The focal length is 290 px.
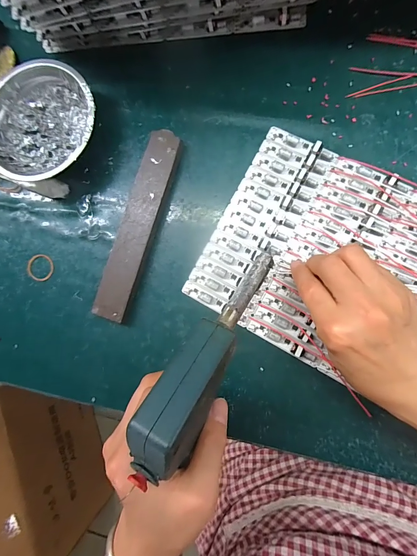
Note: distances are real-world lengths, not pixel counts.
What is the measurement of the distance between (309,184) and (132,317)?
0.740 feet

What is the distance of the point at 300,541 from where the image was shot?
248 mm

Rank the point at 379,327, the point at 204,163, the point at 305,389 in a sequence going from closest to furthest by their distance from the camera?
the point at 379,327 → the point at 305,389 → the point at 204,163

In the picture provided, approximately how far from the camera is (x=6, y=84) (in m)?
0.31

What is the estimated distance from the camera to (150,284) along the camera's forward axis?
1.016ft

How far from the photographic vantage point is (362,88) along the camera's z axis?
28.7 cm

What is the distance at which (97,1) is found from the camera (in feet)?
0.89

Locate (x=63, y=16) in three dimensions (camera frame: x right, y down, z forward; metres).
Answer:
(-0.143, -0.258, 0.287)

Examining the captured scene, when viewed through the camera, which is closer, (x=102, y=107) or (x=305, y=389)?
(x=305, y=389)

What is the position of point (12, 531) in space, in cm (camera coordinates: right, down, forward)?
(-46.1, 59.6, 68.5)

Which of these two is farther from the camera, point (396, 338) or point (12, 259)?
point (12, 259)

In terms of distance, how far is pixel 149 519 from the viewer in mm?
188

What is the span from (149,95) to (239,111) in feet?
0.34

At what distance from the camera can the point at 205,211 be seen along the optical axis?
1.004ft

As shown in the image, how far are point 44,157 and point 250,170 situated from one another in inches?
9.20

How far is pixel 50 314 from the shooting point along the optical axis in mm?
325

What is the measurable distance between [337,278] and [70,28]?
0.37 m

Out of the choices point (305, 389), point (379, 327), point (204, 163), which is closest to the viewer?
point (379, 327)

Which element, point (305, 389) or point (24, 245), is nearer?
point (305, 389)

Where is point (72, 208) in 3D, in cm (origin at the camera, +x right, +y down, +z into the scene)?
(-15.4, -7.8, 32.9)

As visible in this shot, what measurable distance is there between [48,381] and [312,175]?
35.7 centimetres

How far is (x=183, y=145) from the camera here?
0.31 meters

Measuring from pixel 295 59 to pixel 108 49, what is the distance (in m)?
0.21
